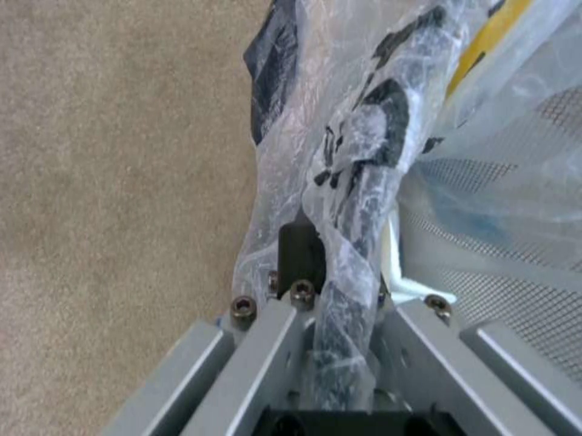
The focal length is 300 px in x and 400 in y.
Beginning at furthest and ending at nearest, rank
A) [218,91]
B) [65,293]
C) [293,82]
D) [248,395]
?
[218,91] → [65,293] → [293,82] → [248,395]

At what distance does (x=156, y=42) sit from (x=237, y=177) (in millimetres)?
177

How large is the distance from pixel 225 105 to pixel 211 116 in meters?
0.024

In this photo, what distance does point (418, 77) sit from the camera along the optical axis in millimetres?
102

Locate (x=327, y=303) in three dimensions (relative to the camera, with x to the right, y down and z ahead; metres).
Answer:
(0.013, 0.021, 0.097)

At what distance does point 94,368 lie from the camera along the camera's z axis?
35.3 centimetres

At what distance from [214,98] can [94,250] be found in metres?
0.215

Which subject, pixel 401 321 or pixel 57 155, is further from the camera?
pixel 57 155

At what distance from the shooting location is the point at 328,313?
0.316 feet

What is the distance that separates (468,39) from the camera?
0.335 ft

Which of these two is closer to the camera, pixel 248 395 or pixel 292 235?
pixel 248 395

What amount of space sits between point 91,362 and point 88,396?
0.098ft

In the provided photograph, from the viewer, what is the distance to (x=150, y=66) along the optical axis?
394 mm

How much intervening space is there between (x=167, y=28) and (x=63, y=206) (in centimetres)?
22.1

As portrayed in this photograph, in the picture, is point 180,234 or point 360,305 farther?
point 180,234

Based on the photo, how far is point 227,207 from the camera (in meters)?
0.411

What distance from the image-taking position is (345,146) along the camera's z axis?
0.358 ft

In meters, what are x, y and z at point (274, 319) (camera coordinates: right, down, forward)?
(-0.004, 0.022, 0.088)

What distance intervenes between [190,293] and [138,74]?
0.754ft

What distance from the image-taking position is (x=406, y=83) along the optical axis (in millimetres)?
102

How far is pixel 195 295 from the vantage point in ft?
1.272

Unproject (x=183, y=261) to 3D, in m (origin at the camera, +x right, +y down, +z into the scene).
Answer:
(-0.138, 0.041, 0.387)

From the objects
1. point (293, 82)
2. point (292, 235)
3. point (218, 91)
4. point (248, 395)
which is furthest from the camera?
point (218, 91)
